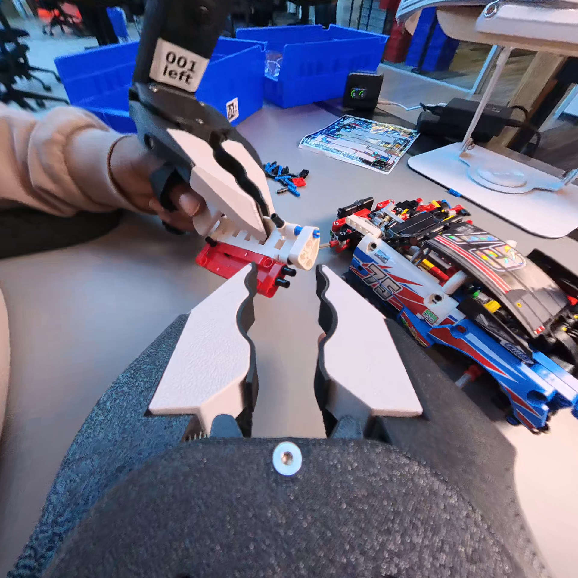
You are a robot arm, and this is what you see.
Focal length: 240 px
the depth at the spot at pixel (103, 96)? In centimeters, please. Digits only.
41.1
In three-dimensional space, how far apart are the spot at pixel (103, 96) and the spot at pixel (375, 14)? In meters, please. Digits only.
5.575
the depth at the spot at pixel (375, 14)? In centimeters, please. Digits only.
386.0
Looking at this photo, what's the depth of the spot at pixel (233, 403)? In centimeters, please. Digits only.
6.9
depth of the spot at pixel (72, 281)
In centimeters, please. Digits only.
23.4
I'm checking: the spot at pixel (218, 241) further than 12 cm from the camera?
yes
